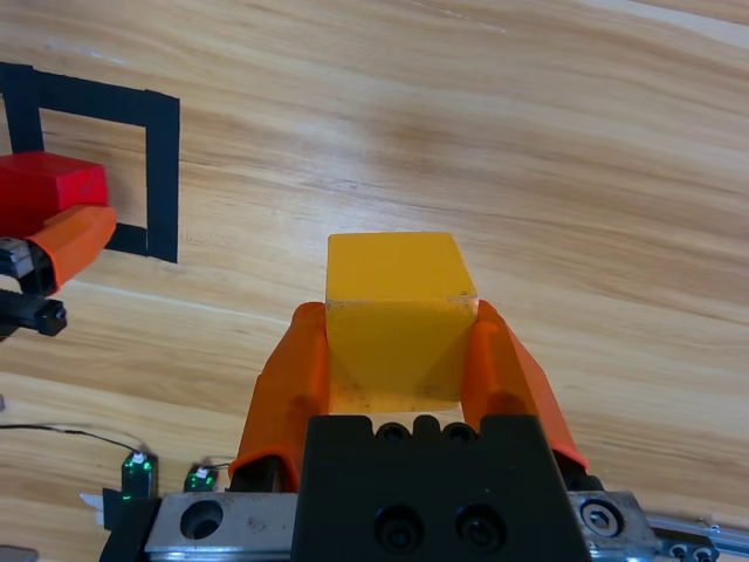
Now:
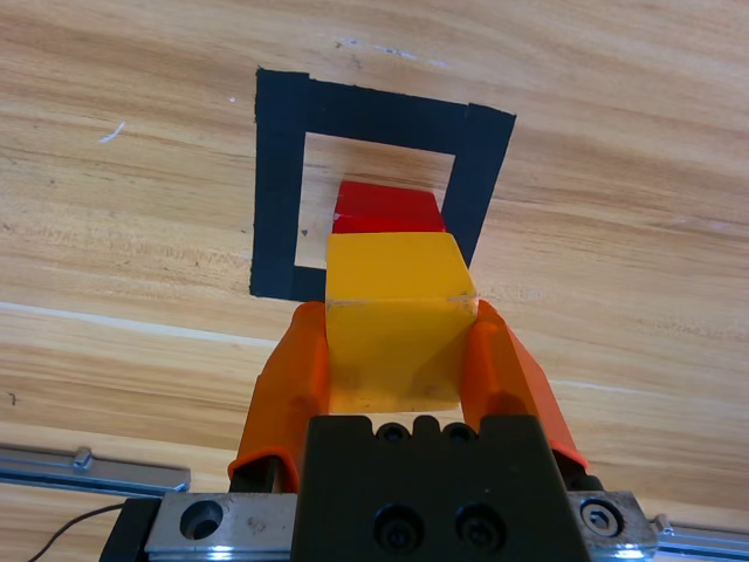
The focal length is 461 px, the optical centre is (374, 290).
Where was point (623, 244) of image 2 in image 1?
[286, 199]
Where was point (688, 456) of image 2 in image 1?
hidden
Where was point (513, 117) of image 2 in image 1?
[177, 100]
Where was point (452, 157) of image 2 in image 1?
[143, 129]
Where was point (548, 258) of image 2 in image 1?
[233, 210]
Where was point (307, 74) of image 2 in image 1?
[31, 66]
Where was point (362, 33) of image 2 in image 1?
[61, 38]
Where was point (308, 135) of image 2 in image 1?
[40, 110]
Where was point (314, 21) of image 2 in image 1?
[27, 29]
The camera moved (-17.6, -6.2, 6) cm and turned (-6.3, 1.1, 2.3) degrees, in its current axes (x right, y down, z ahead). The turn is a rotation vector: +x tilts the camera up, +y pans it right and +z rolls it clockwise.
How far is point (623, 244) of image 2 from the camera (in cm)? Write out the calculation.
Match in image 1: (286, 199)
Lens distortion: small
Without the rotation = (286, 199) rotated by (6.3, -1.1, -2.3) degrees = (269, 148)
Disparity in x = 269 − 623 = -354 px
Pixels from centre = 269 − 374 = -105 px
Depth = (focal length × move right − pixels from centre × move ahead) ÷ disparity = (461 × (-17.6) − (-105) × 6) ÷ (-354) = (-8113.6 − (-630)) ÷ (-354) = -7483.6 ÷ (-354) = 21.1 cm
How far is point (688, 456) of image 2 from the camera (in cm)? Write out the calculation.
Match in image 1: hidden, so can't triangulate
Depth ≈ 28.4 cm
